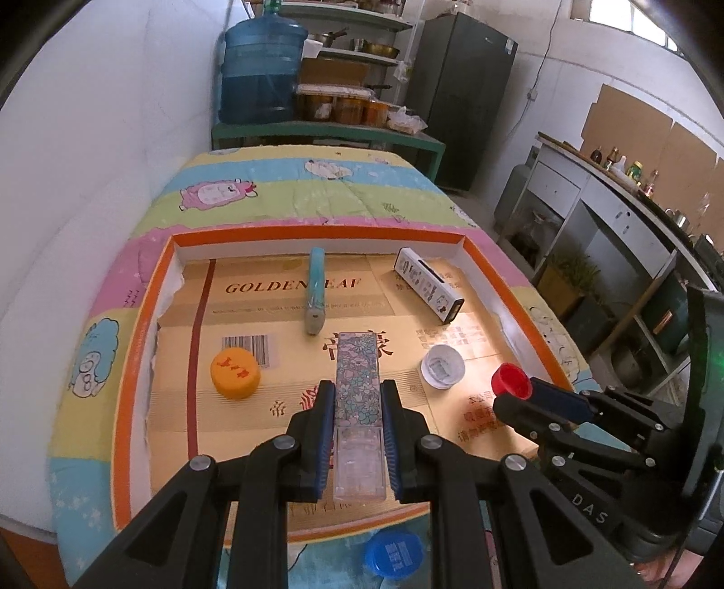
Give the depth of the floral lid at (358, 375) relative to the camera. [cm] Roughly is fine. The depth is 12 cm.
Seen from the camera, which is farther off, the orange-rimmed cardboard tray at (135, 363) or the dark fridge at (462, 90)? The dark fridge sits farther back.
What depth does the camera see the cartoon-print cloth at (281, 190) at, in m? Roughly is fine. 0.35 m.
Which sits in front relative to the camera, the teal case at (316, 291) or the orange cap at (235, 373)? the orange cap
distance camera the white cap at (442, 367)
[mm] Roughly 184 mm from the viewpoint.
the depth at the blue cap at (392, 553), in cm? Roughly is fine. It's roughly 10 cm from the lens.
